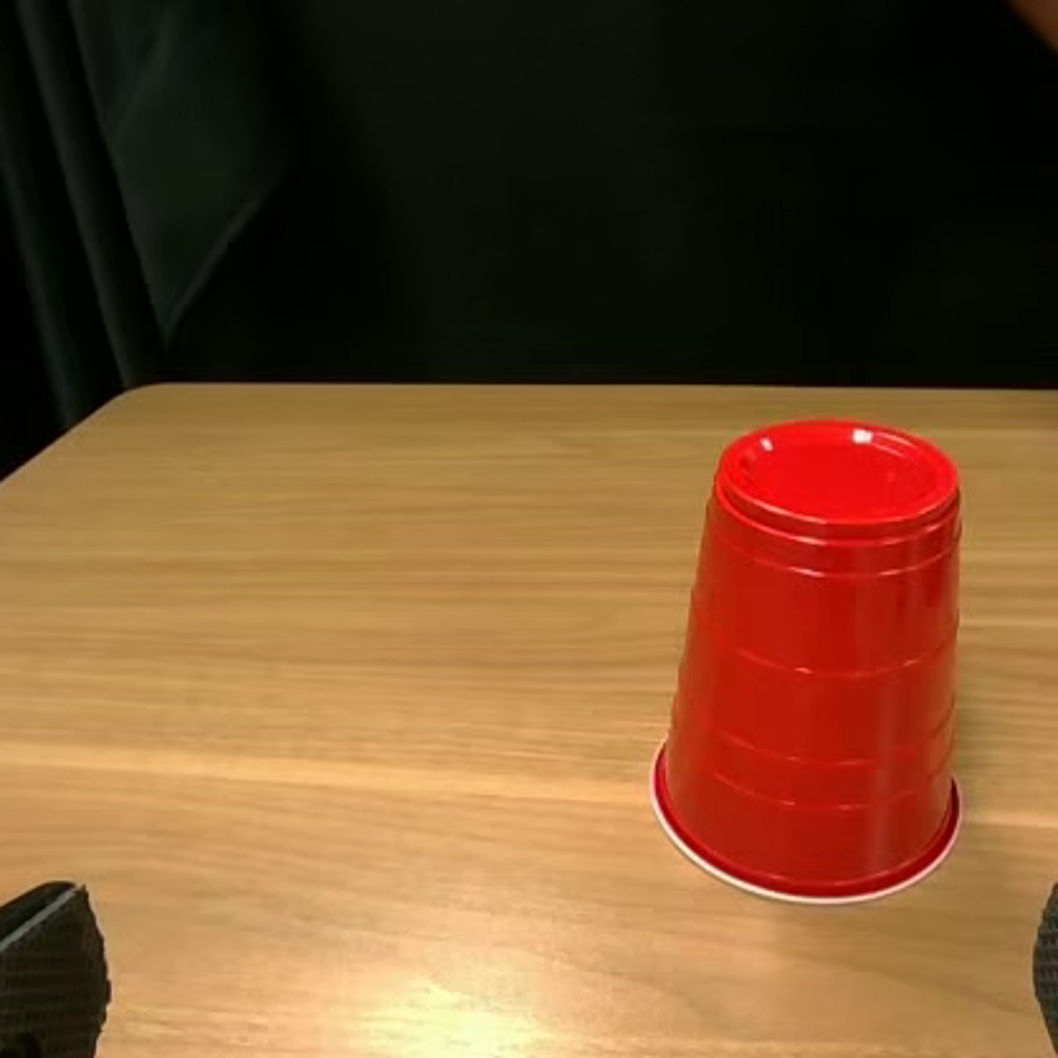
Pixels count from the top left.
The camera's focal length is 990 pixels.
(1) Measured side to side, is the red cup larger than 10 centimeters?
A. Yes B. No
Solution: B.
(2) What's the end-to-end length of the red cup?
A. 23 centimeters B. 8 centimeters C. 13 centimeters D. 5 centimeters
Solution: C.
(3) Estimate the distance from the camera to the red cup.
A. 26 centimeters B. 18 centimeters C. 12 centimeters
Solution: A.
